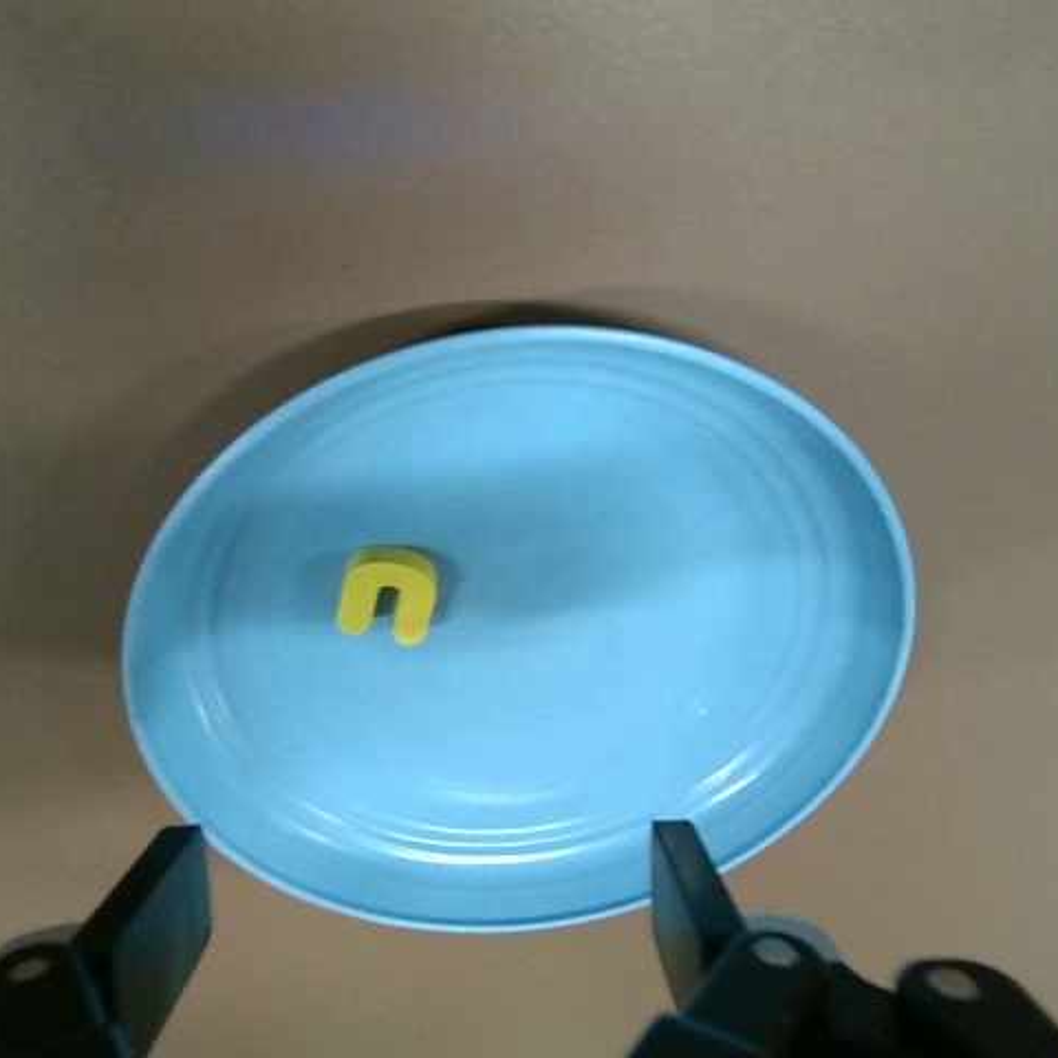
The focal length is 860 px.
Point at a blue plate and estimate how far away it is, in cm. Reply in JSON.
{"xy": [671, 629], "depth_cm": 23.5}
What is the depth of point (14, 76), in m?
0.15
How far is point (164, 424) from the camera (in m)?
0.19
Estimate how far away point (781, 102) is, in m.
0.17
